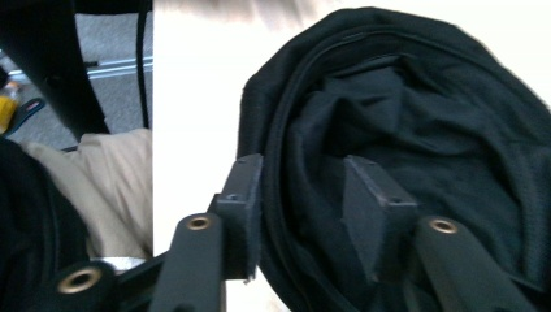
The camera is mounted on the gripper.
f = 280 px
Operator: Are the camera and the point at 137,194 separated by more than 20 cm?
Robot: Yep
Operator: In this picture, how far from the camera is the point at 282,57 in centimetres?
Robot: Around 18.7 cm
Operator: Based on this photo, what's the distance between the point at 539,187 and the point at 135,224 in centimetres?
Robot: Around 33.8 cm
